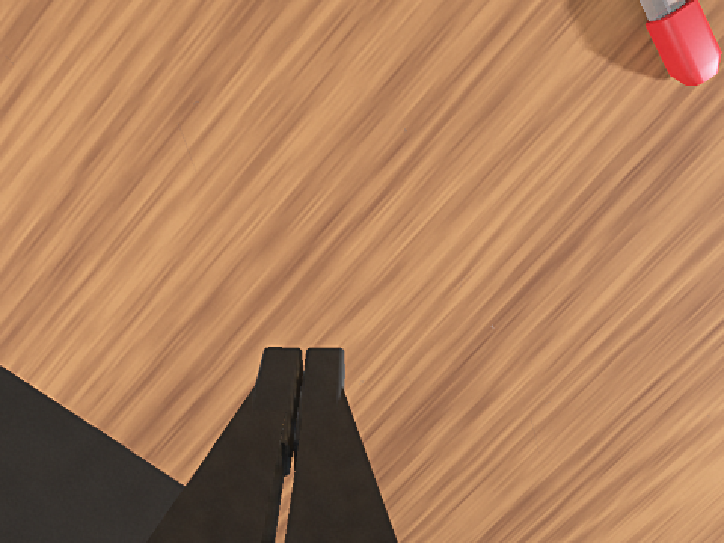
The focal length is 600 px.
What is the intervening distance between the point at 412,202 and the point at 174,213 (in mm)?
85

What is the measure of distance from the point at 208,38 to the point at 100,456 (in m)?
0.540

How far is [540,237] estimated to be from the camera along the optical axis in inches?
8.92

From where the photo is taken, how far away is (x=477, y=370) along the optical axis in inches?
9.44

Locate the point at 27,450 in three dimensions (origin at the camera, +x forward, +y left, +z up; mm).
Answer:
(555, 308, -165)

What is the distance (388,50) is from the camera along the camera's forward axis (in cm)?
20.4

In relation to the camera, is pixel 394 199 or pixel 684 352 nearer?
pixel 394 199

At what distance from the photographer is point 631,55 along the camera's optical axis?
0.211m

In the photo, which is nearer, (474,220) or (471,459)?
(474,220)

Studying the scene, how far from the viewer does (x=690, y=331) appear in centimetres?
24.3

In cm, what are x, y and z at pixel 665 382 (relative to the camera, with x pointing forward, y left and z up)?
(24.9, -12.6, -4.6)

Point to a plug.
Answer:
(684, 39)

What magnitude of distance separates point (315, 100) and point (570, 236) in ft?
0.353

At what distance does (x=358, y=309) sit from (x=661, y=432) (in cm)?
14.2

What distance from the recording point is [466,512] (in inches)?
10.16

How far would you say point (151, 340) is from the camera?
22.5cm

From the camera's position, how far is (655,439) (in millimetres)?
256
